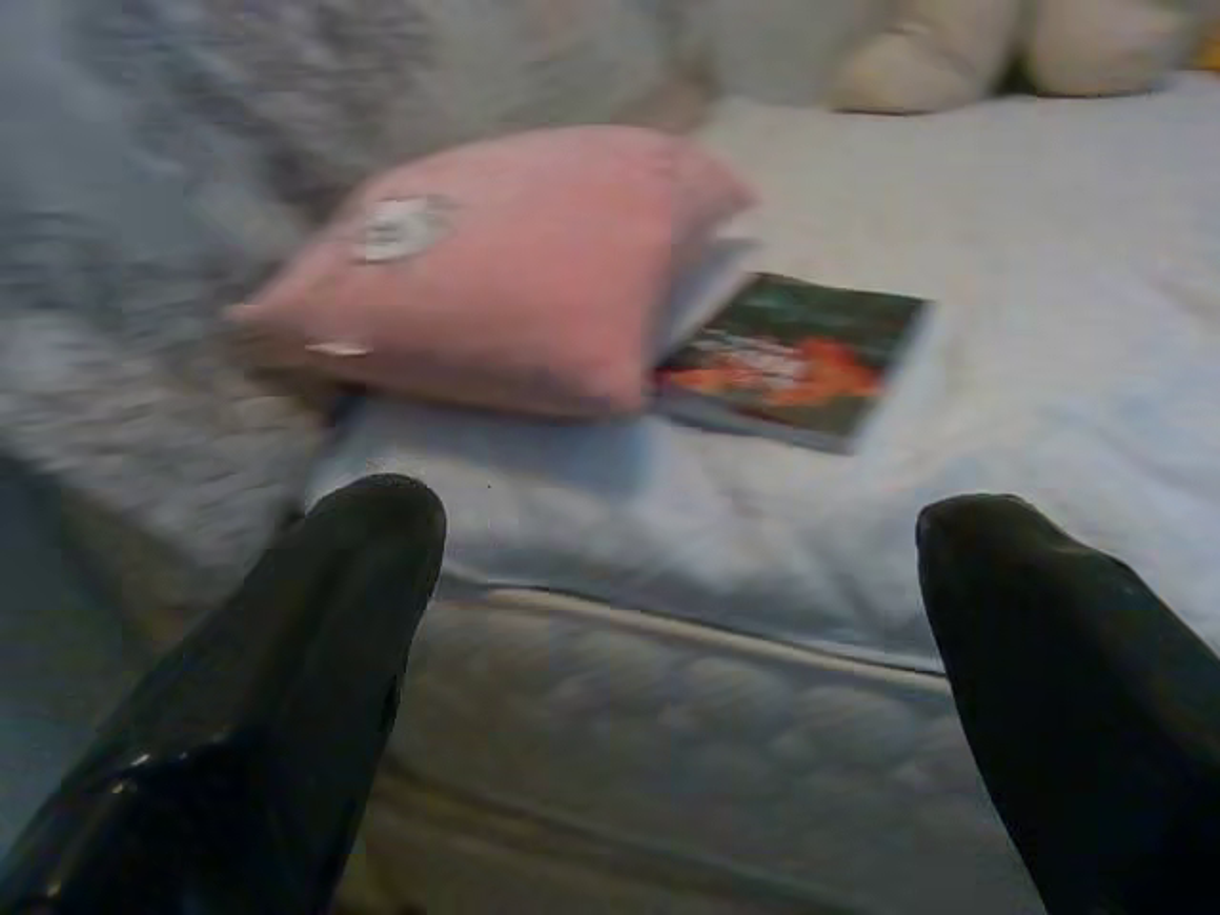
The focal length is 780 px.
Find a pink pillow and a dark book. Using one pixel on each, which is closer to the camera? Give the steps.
Pink pillow: at (500, 262), depth ~ 46.6 cm
Dark book: at (797, 359), depth ~ 51.8 cm
Comparison: 46.6 < 51.8
Closer to the camera: pink pillow
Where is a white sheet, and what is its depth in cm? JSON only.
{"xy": [1070, 363], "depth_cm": 49.2}
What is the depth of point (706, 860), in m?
0.55
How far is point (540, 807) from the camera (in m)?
0.59
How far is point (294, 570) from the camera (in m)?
0.07
